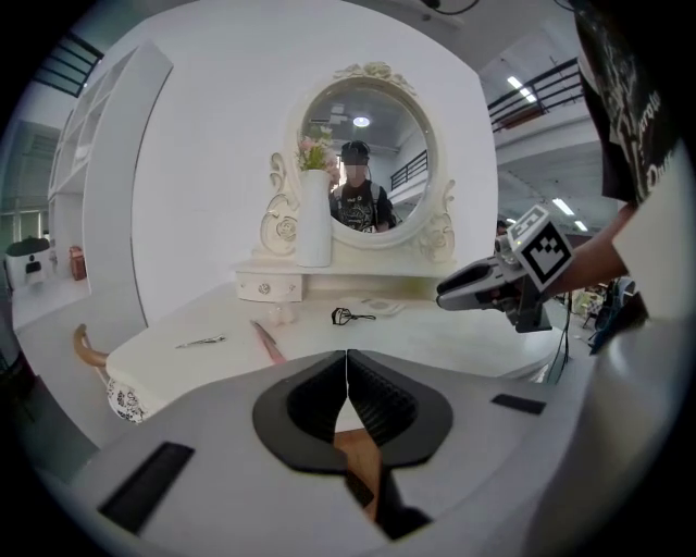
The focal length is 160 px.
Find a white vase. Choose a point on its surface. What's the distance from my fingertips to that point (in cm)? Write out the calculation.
Where the fingertips would meet: at (358, 349), depth: about 11.0 cm
White vase: at (312, 244), depth: about 38.4 cm
Ahead = object depth - fingertip depth = 38.4 - 11.0 = 27.4 cm
Right of the fingertips: about -9.0 cm
Down from the fingertips: about -12.7 cm
Total distance = sqrt(ahead^2 + right^2 + down^2) = sqrt(27.4^2 + (-9.0)^2 + (-12.7)^2) = 31.5 cm
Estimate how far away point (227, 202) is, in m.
0.433
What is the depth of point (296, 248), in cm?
40.0
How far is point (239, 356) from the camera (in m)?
0.195
